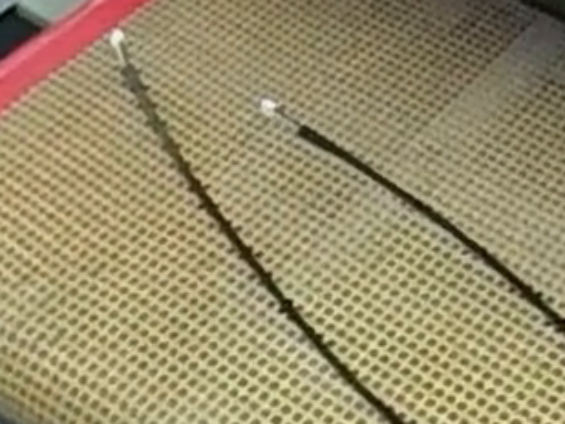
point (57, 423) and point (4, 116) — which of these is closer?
point (57, 423)

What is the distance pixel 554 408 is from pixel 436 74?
0.176 m

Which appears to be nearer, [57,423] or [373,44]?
[57,423]

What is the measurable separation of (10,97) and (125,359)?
0.150 m

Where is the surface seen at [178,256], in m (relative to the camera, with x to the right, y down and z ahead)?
(-0.040, 0.018, 0.520)

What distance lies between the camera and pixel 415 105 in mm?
565

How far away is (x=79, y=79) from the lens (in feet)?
1.931

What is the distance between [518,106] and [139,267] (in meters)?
0.174

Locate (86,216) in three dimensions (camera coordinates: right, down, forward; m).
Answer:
(-0.077, 0.002, 0.537)

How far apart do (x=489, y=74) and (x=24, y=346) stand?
22.8 centimetres

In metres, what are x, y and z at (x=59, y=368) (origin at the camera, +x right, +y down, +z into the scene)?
(-0.083, 0.059, 0.504)

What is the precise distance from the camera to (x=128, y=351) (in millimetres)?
502

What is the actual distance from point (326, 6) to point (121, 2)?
0.309ft

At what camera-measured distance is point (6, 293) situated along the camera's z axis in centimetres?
52.0

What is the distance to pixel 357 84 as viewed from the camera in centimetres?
57.6

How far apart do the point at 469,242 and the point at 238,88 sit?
13.0cm

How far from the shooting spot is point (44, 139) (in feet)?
1.851

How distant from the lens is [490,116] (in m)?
0.559

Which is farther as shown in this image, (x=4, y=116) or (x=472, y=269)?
(x=4, y=116)

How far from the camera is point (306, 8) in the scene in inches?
24.12

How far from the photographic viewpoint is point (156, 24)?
610 millimetres
